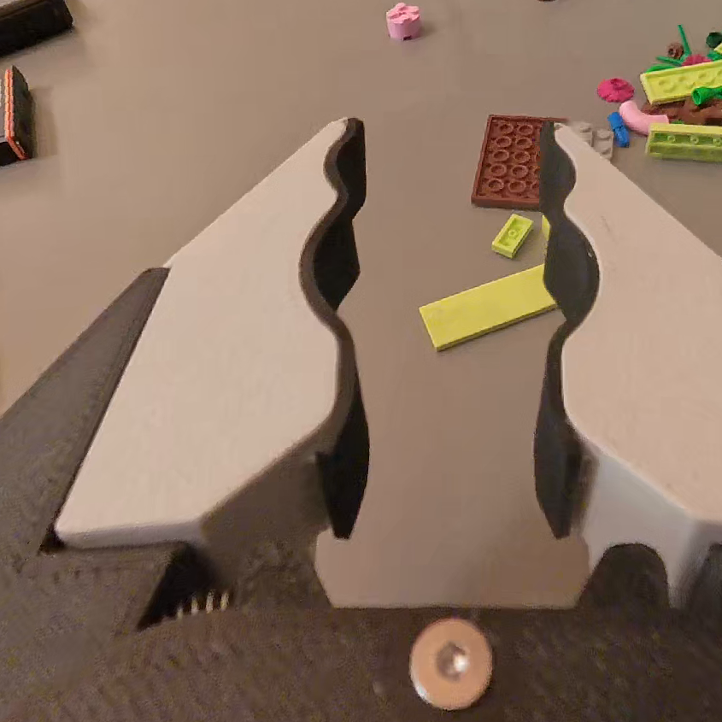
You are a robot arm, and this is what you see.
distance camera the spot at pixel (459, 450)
7.7 inches.

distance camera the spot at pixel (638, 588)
2.4 inches.

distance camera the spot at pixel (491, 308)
8.4 inches.

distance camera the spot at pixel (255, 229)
4.0 inches.

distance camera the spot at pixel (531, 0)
12.2 inches.

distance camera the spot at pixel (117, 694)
2.3 inches.

